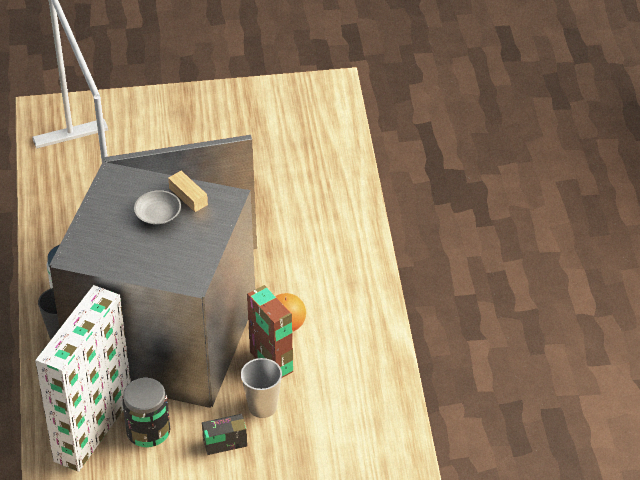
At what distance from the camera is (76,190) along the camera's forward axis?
3991 millimetres

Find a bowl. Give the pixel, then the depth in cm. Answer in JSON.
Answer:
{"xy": [157, 207], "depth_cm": 351.6}

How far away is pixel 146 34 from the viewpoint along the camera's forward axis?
18.388ft

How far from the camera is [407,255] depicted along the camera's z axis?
16.350 ft

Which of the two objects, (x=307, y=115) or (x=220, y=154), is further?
(x=307, y=115)

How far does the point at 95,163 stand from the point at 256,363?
72.8 cm

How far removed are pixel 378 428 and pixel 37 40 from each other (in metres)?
2.429

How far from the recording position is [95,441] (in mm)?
3512

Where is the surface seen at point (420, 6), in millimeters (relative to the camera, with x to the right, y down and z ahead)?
(299, -695, 5684)

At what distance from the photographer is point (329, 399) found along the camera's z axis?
3.600 m

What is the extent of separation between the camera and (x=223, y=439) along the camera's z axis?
3.490 metres

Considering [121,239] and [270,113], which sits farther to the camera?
[270,113]

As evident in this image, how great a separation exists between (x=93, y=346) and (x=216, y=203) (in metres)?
0.367

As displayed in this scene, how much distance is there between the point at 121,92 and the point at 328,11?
5.186ft

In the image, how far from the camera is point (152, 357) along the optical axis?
3.527 m

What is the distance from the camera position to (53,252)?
3677 mm

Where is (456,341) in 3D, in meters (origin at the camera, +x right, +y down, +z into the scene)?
(0.342, 0.254, 4.779)

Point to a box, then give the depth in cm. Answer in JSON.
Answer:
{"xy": [84, 377], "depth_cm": 337.4}

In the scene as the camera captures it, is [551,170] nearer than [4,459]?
No
